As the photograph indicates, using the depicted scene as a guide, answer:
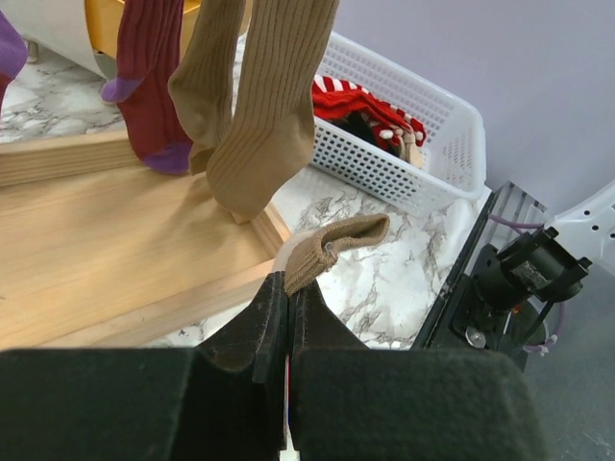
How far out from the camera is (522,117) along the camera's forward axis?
0.675 m

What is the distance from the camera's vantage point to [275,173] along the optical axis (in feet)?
1.175

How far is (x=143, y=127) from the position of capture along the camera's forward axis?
370 millimetres

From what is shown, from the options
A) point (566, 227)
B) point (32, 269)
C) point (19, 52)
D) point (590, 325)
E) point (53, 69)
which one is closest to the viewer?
point (19, 52)

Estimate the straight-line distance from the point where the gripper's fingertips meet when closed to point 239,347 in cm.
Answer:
7.3

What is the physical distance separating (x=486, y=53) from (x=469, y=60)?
3.1cm

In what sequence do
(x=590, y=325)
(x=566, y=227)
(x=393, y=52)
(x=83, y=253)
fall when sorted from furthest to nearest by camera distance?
(x=393, y=52), (x=590, y=325), (x=566, y=227), (x=83, y=253)

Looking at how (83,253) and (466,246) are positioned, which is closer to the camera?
(83,253)

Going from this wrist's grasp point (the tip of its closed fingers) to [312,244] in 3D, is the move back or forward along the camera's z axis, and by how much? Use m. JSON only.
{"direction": "back", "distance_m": 0.034}

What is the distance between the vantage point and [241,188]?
0.384m

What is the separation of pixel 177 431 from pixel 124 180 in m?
0.477

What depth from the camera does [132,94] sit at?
0.333 meters

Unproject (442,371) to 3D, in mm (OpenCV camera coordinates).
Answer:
(12, 12, 33)

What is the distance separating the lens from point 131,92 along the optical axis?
329 mm

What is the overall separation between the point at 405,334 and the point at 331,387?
1.549 ft

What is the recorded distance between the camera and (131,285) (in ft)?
1.268

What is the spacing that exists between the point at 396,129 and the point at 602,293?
0.470 meters

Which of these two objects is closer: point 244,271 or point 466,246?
point 244,271

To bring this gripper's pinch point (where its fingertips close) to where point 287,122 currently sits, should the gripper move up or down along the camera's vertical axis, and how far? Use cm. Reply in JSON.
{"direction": "up", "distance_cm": 11.2}

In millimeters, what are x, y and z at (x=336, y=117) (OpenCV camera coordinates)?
(40, -183, 584)

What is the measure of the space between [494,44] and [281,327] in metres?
0.716

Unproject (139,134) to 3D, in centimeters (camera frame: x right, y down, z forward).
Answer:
(-17.3, -10.2, 37.9)

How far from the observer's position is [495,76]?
2.167ft

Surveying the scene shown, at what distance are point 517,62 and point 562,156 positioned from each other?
18.8 cm

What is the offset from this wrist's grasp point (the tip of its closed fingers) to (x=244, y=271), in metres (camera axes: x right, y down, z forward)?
(-0.061, 0.018, 0.239)

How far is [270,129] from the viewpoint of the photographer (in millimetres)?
316
